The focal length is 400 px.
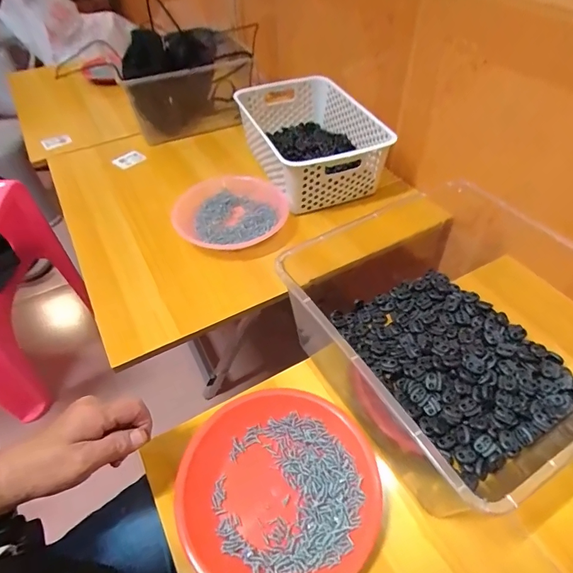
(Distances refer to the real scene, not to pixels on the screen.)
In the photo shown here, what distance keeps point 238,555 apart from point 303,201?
20.33 inches

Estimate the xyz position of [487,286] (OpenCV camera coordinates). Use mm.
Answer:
(298, 0, 591)

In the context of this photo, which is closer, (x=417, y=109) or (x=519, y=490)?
(x=519, y=490)

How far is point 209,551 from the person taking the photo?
37.0 centimetres

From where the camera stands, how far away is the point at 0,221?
956 millimetres

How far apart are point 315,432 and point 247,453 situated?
78 mm

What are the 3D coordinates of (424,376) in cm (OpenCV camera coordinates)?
(16.3, 10.7, 47.0)

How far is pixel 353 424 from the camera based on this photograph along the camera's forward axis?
438 millimetres

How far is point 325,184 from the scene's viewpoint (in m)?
0.670

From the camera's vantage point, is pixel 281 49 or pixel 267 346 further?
pixel 281 49

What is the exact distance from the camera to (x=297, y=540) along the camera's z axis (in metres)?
0.374

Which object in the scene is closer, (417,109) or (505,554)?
(505,554)

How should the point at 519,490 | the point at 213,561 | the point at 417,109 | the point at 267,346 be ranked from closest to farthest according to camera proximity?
the point at 519,490
the point at 213,561
the point at 417,109
the point at 267,346

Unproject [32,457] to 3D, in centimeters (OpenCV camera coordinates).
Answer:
(-21.5, 14.4, 33.6)

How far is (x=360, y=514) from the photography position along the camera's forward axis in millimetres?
379

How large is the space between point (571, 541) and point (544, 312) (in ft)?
0.926

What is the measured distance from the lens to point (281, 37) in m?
1.012

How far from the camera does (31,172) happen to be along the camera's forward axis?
133.1 cm

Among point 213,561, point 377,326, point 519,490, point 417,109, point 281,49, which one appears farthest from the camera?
point 281,49

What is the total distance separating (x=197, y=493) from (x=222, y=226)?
42.9 cm

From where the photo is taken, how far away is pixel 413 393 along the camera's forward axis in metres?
0.459

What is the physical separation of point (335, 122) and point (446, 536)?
76.4 cm

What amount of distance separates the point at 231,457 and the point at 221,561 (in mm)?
96
